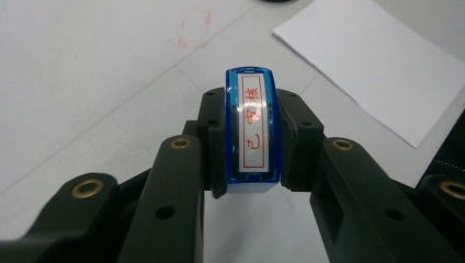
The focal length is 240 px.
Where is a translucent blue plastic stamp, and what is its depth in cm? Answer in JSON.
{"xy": [252, 110], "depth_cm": 10.2}
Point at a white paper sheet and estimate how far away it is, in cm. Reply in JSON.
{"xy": [399, 76], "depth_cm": 20.7}
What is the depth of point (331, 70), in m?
0.20
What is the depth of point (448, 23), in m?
0.23
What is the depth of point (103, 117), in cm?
17.6
